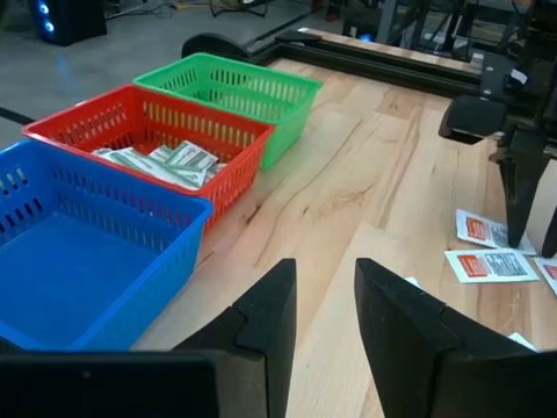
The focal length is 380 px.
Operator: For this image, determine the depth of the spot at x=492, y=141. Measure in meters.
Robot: 0.431 m.
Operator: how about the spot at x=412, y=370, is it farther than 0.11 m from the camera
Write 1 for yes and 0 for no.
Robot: 0
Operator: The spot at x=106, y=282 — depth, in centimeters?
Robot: About 24.2 cm from the camera.
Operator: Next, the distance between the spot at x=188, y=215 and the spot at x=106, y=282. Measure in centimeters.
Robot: Approximately 7.0 cm.
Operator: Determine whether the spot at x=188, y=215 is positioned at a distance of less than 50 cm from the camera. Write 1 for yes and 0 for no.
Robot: 1
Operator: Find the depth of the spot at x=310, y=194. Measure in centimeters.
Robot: Around 33.1 cm.
